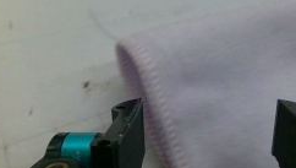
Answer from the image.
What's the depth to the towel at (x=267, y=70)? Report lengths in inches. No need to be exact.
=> 6
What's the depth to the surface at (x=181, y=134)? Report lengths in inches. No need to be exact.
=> 5
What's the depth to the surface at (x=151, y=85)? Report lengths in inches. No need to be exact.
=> 5
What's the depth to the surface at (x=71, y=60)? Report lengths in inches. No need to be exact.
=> 6
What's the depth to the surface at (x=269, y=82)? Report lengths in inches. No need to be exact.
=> 6
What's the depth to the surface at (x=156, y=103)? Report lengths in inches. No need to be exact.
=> 5
